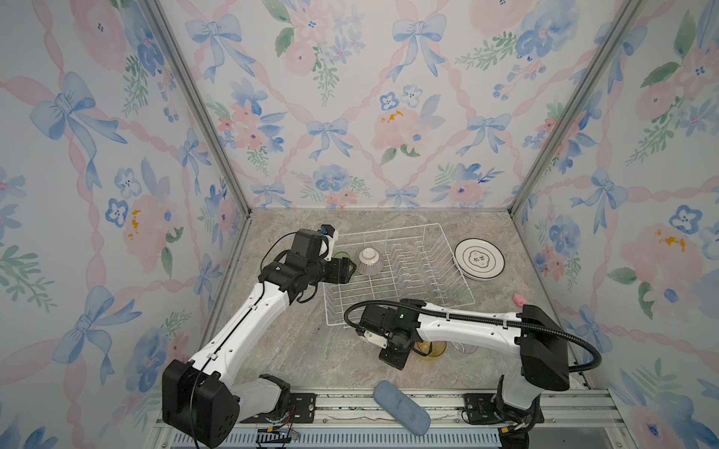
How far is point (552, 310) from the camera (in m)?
0.986
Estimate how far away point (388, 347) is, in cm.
69.5
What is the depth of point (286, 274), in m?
0.552
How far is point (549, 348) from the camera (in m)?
0.480
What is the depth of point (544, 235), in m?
1.066
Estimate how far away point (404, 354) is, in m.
0.694
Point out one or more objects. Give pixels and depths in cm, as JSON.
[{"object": "striped ceramic bowl", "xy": [369, 264], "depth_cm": 97.0}, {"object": "plain white plate", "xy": [478, 259], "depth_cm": 103.3}]
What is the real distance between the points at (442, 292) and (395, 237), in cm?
28.8
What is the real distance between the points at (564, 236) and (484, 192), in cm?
35.1
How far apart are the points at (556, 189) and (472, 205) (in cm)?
32.3
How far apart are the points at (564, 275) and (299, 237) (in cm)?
91.1
